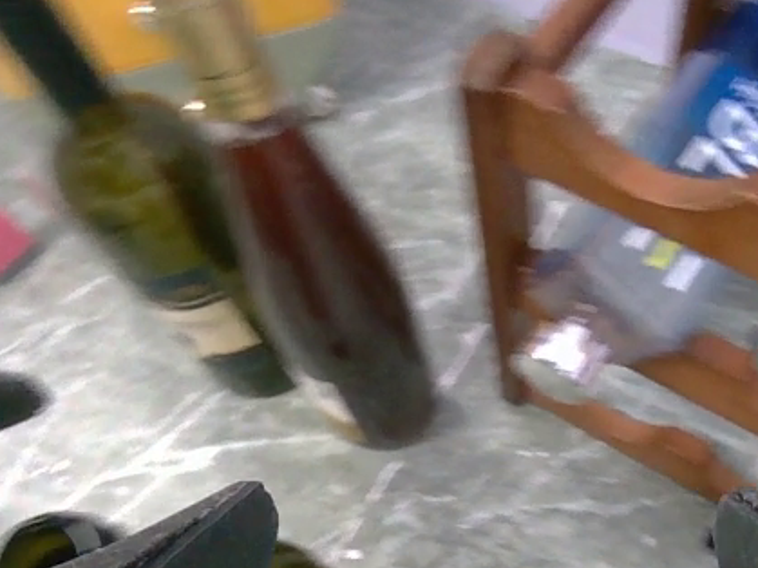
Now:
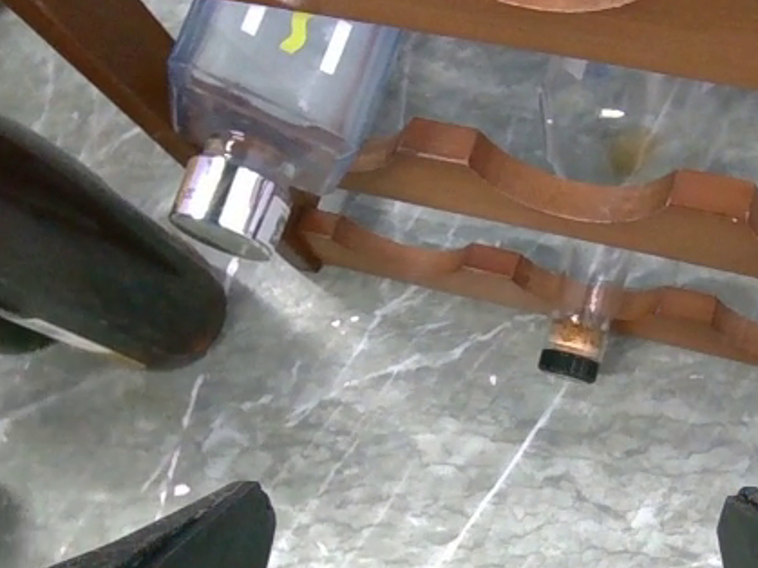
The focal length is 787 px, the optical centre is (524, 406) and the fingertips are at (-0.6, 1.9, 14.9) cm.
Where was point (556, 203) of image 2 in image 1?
out of view
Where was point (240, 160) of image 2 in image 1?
[587, 328]
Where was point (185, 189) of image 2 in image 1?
[536, 336]
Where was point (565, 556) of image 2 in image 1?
out of view
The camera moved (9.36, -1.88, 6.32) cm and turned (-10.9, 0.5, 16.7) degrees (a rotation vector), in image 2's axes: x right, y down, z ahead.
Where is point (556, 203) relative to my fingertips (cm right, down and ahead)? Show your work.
In image 1: out of view, so can't triangulate
Depth ≈ 28.3 cm
Right of the camera = (x - centre x) × depth / focal length = (556 - 524) × 28.3 / 787 = 1.2 cm
Down from the camera = (y - centre y) × depth / focal length = (203 - 406) × 28.3 / 787 = -7.3 cm
Offset = (right, down, depth) - fingertips = (1.2, -7.3, 28.3) - (-0.6, 1.9, 14.9) = (1.8, -9.2, 13.4) cm
Would closing now pinch that exact spot? no
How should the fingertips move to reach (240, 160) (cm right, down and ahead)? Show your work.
In image 1: (587, 328)
Lens distortion: small
Corrected for the turn = (587, 328) rotated by (10.9, -0.5, -16.7) degrees = (534, 160)
Parallax in x = 534 - 240 = 294 px
Pixels from centre = 534 - 524 = 10 px
Depth = (focal length × move right - pixels from centre × move ahead) / parallax = (787 × 9.36 - 10 × 6.32) / 294 = (7366.32 - 63.2) / 294 = 7303.12 / 294 = 24.8 cm
Right of the camera = (x - centre x) × depth / focal length = (240 - 524) × 24.8 / 787 = -8.9 cm
Down from the camera = (y - centre y) × depth / focal length = (160 - 406) × 24.8 / 787 = -7.8 cm
Offset = (right, down, depth) - fingertips = (-8.9, -7.8, 24.8) - (-0.6, 1.9, 14.9) = (-8.3, -9.7, 9.9) cm
Would closing now pinch that exact spot? no
